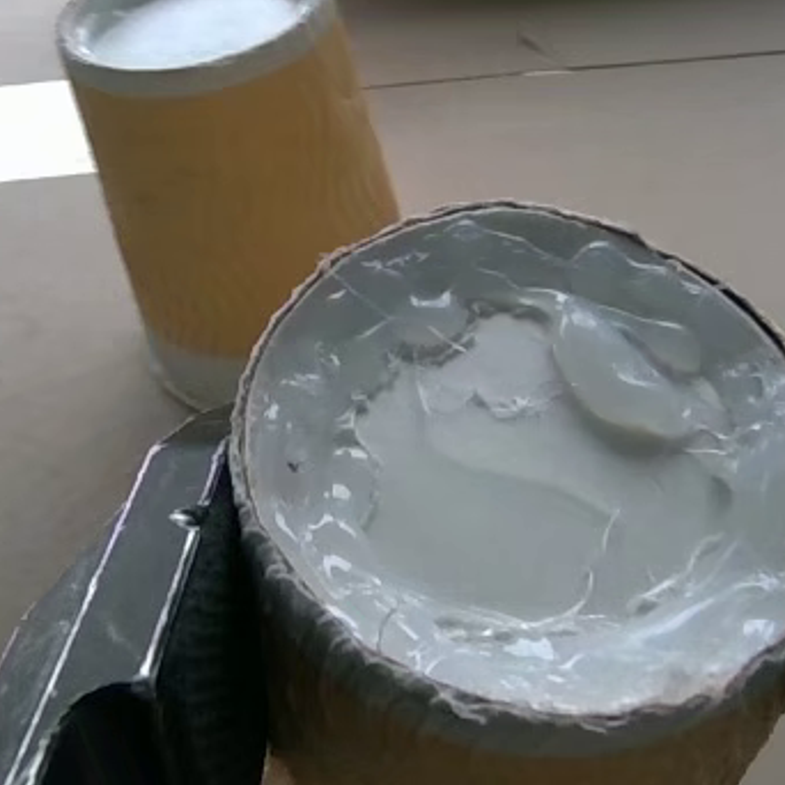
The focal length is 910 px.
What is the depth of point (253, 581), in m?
0.074
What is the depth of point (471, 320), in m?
0.087
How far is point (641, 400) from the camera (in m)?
0.081
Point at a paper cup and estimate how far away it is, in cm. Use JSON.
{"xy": [205, 56], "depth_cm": 16.8}
